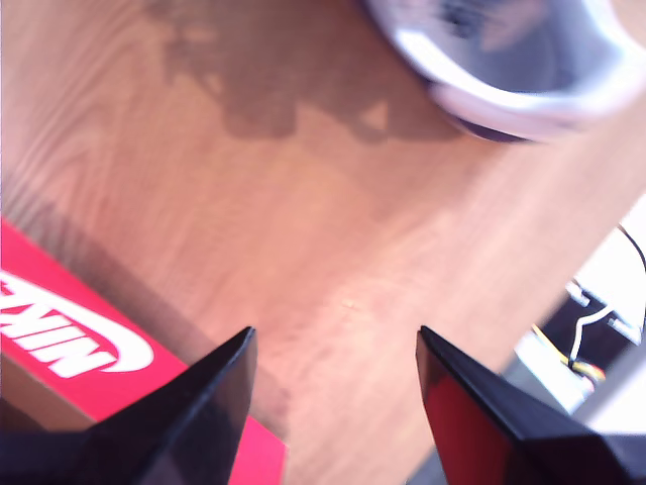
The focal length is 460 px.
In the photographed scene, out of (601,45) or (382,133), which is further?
(382,133)

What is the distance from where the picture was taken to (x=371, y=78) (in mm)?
259

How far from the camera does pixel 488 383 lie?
0.096 meters

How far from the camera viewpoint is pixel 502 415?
0.275 feet

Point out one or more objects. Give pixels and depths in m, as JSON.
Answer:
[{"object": "bare worktop", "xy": [304, 223], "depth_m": 0.279}]

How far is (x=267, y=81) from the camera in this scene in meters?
0.262

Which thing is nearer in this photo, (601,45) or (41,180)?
(601,45)

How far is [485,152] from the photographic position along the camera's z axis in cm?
26.3

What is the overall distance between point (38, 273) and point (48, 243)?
1.51 inches

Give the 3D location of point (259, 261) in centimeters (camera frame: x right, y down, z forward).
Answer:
(-4.3, 1.2, 28.5)

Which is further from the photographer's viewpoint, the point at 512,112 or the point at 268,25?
the point at 268,25

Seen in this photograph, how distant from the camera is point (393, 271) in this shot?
28.1cm

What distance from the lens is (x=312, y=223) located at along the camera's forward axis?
0.278m

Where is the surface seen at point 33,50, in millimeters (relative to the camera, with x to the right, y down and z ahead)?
(-171, -112, 266)

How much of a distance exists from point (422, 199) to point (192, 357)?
0.179 meters

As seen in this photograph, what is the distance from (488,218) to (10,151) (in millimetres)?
290

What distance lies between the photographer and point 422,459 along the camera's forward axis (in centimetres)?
30.7

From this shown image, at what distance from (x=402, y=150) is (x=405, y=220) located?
1.64 inches
